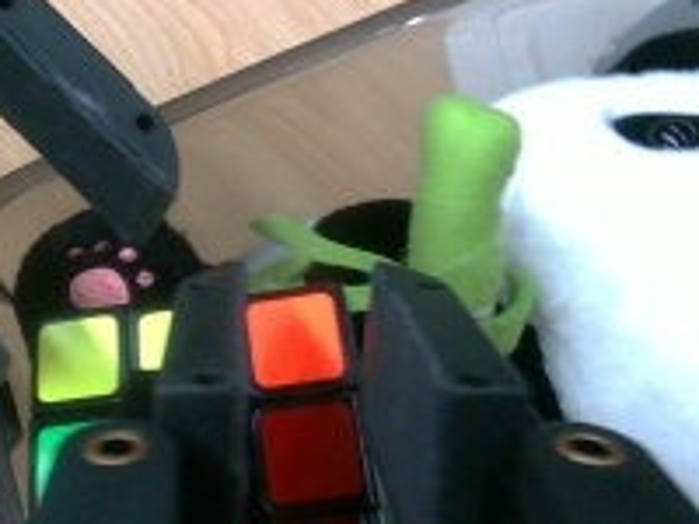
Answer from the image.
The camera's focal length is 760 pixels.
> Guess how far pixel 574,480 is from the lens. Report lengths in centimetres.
7.0 cm
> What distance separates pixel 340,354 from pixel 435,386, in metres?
0.053 m
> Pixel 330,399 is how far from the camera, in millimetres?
126 mm
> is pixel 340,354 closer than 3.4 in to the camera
no
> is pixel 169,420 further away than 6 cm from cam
yes
